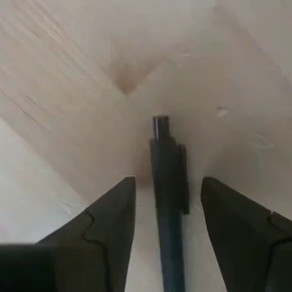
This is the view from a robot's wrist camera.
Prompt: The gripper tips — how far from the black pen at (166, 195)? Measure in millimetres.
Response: Approximately 6 mm.

